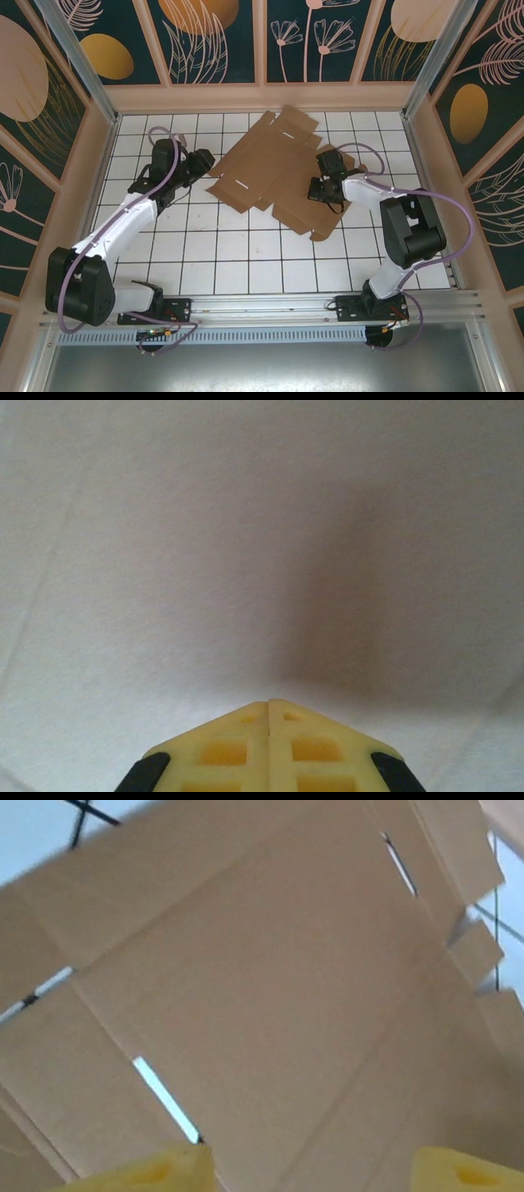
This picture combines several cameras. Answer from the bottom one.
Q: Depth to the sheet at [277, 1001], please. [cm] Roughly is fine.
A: 35 cm
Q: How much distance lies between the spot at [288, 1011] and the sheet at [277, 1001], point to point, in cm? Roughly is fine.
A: 1 cm
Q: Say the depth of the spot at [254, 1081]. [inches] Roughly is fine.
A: 13 in
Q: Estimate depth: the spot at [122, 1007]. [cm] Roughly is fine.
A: 29 cm
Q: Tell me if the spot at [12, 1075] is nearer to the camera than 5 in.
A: no
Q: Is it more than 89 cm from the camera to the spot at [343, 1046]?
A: no
